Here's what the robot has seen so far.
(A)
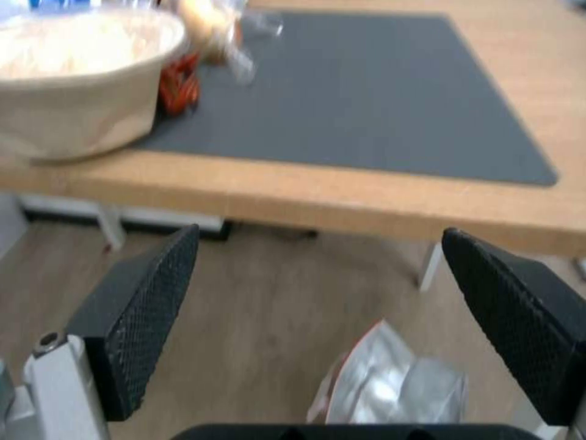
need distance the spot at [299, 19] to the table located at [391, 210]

43.1 centimetres

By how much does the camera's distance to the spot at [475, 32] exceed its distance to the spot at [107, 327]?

39.4 centimetres

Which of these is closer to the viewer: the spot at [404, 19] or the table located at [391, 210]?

the table located at [391, 210]

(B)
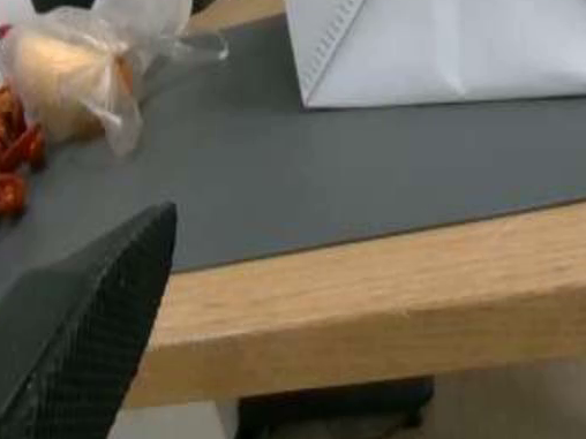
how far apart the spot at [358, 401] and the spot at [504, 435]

29.1 centimetres

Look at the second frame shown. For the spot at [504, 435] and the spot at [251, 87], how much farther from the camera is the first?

65.7 centimetres

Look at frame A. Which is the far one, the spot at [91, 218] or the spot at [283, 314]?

the spot at [91, 218]

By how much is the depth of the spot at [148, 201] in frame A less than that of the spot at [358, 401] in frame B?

89.8 centimetres

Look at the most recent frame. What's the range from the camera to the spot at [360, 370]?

17.2 centimetres

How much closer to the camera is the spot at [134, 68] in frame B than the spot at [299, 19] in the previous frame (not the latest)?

11.4 centimetres

